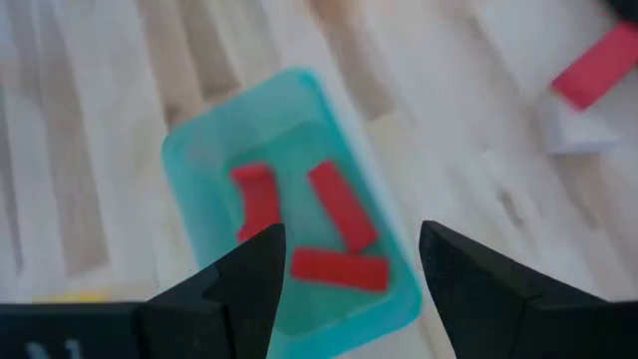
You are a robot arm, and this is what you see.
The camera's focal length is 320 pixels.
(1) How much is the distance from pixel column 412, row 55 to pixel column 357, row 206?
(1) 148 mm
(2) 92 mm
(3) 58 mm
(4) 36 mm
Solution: (1) 148 mm
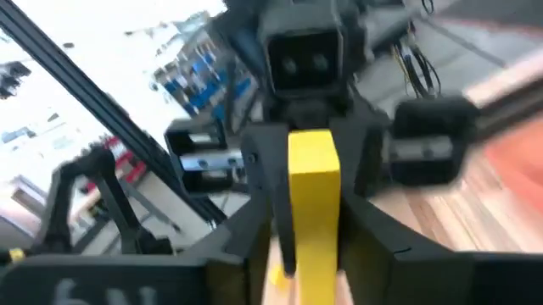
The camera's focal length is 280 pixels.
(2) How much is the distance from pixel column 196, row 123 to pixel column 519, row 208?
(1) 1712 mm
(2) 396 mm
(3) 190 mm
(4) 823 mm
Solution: (2) 396 mm
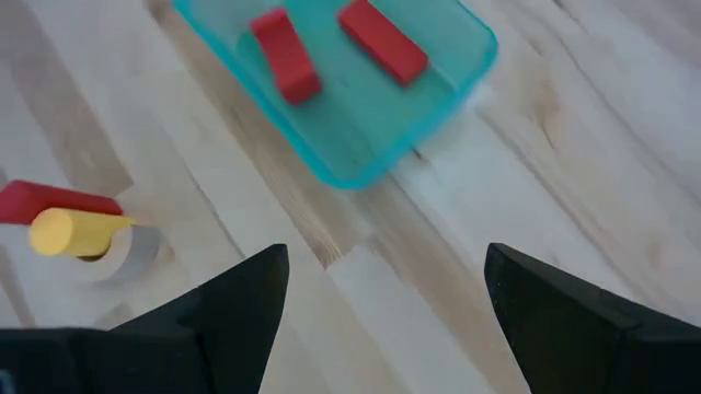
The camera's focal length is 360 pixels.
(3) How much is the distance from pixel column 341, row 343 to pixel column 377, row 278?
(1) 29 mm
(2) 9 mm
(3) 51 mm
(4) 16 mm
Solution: (3) 51 mm
